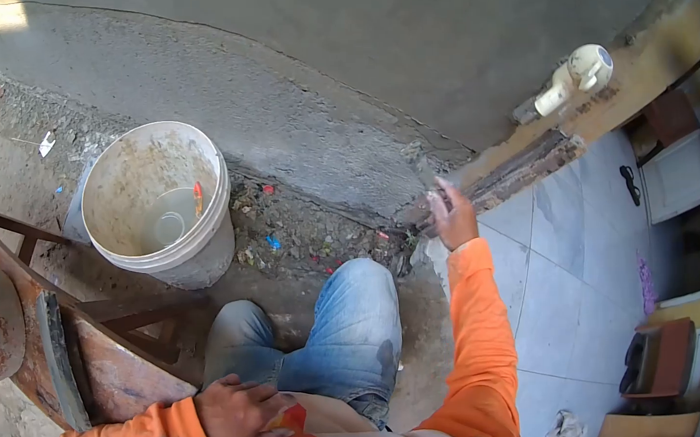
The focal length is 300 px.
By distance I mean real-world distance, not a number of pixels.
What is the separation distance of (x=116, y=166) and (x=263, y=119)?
0.354 metres

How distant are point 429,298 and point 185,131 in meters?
0.713

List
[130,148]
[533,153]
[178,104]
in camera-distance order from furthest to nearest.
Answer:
1. [178,104]
2. [130,148]
3. [533,153]

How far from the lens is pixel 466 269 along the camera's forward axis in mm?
411

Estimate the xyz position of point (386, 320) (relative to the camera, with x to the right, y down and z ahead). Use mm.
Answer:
(68, 181, 511)

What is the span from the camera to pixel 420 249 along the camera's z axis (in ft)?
2.674

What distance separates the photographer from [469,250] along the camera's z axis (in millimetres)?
407

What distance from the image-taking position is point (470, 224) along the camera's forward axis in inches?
16.80

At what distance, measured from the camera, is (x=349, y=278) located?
561mm

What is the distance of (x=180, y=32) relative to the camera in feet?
1.247

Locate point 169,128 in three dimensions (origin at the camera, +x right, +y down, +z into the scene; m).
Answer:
(-0.377, -0.194, 0.529)

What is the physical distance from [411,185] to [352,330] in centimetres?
33.2

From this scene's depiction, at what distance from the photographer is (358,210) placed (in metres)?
0.854

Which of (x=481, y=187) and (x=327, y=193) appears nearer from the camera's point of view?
(x=481, y=187)

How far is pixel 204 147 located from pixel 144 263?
0.273 m

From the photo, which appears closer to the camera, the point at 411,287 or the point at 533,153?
the point at 533,153

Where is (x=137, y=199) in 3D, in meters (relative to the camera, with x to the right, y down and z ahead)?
(-0.537, -0.048, 0.623)

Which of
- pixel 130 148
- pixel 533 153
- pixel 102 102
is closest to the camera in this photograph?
pixel 533 153

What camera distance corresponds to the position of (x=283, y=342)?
0.724 m

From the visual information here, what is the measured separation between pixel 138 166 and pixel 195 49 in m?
0.320

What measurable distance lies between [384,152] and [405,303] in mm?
395

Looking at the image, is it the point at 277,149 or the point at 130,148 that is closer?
the point at 130,148

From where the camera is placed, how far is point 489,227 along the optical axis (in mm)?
889
